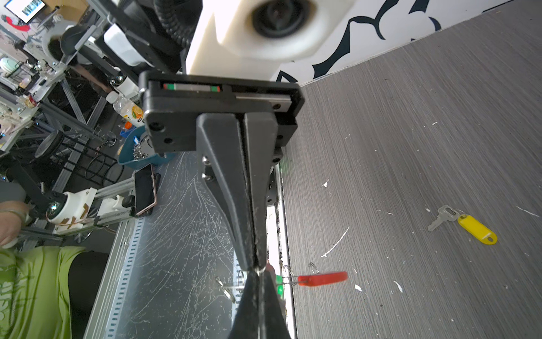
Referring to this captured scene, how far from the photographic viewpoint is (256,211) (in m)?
0.102

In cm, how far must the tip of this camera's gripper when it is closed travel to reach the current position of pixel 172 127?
8.8

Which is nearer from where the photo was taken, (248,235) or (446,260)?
(248,235)

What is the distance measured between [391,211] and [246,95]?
371mm

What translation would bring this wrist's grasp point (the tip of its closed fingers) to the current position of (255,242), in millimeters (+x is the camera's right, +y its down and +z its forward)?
(-1, -15, 6)

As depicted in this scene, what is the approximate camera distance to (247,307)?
70 millimetres

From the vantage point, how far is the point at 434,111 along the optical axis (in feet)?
1.314

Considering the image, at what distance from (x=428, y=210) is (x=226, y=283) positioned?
41.4cm

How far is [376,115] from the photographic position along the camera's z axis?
17.73 inches

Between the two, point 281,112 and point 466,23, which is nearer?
point 281,112

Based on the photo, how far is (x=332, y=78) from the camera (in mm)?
555

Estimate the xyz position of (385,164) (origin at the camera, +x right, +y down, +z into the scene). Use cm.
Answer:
(26.5, -1.3, 39.5)

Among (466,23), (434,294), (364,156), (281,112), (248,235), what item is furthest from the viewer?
(466,23)

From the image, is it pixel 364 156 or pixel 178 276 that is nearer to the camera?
pixel 364 156

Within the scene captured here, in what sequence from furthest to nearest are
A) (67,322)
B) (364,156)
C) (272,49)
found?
(67,322), (364,156), (272,49)

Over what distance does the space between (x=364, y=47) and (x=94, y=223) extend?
1.050 meters

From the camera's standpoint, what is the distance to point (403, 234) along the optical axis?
0.333 m

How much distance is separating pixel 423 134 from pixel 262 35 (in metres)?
0.471

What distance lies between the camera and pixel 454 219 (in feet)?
1.030

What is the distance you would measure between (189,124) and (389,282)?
38.3 centimetres

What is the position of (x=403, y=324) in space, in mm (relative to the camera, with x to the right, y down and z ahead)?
(220, 216, 287)

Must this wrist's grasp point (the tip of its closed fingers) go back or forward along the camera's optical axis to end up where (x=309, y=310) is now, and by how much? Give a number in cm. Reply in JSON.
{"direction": "forward", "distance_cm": 24.7}

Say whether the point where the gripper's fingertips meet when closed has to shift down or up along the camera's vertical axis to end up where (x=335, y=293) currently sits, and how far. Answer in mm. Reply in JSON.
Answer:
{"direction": "down", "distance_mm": 152}

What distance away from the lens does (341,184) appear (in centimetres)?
41.4

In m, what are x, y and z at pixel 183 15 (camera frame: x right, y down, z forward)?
(-0.051, -0.100, 0.130)

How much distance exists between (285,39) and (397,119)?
0.476m

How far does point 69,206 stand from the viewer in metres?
0.689
